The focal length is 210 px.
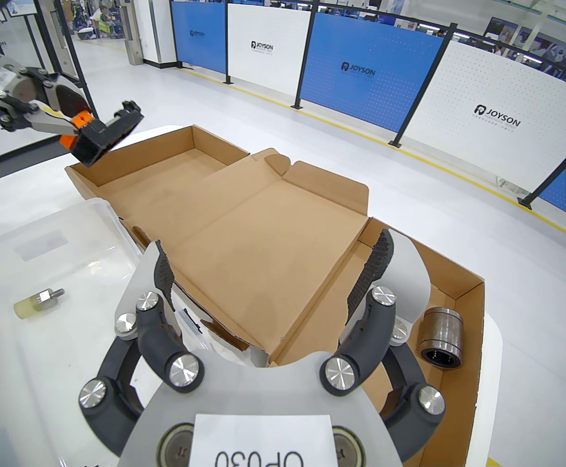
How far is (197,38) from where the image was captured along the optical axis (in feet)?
10.662

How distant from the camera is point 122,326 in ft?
0.260

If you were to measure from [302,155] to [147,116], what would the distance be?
1778 millimetres

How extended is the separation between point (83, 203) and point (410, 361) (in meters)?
0.404

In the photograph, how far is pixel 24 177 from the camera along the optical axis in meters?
0.483

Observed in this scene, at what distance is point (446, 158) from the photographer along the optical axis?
2185 millimetres

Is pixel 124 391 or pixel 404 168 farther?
pixel 404 168

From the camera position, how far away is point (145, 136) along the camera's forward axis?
2.098 feet

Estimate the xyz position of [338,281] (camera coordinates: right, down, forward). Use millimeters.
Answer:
(121, 86, 368)

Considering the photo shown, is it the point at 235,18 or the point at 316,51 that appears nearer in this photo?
the point at 316,51

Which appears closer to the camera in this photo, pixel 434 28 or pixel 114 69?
pixel 434 28

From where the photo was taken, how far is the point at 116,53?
165.04 inches

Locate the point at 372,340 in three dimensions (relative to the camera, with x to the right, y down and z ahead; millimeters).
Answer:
(34, 35, 67)

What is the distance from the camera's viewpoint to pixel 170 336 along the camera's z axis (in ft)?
0.241

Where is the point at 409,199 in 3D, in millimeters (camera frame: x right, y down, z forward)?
(1178, -270, 1719)

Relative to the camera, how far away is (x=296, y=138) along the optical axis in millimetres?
2260

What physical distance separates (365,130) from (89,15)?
18.567 ft

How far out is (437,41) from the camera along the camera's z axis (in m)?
1.717

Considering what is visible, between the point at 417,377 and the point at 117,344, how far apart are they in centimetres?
10.9

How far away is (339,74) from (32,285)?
3027 mm

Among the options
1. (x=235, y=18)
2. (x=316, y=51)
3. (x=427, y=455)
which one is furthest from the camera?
(x=235, y=18)

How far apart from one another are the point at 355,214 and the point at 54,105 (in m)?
0.475

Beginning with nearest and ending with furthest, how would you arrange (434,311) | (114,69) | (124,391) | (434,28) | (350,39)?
(124,391) → (434,311) → (434,28) → (350,39) → (114,69)
